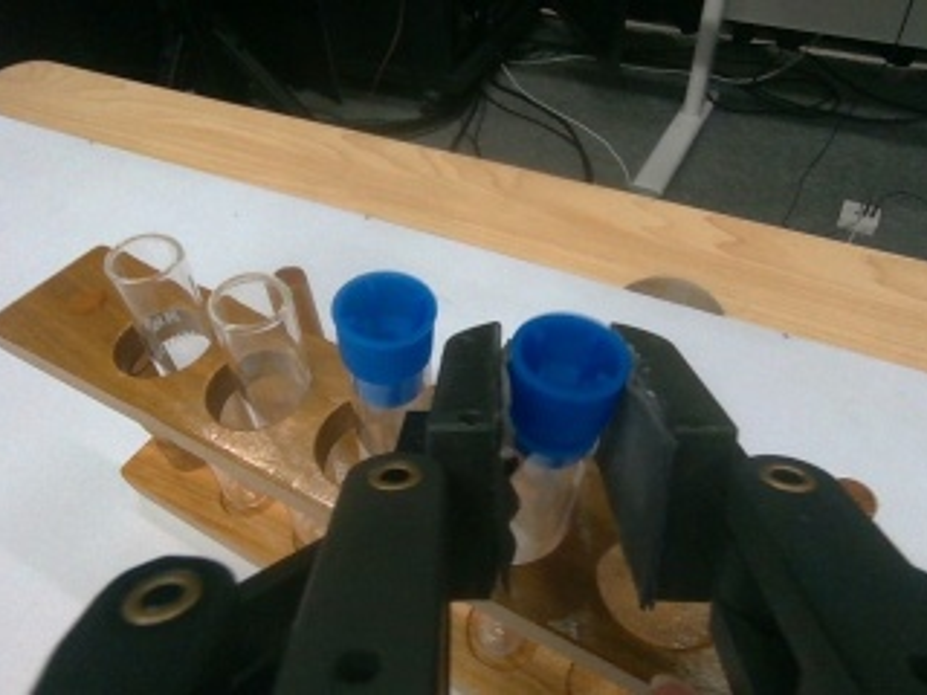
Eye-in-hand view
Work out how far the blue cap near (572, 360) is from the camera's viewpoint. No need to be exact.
It's 8 cm away.
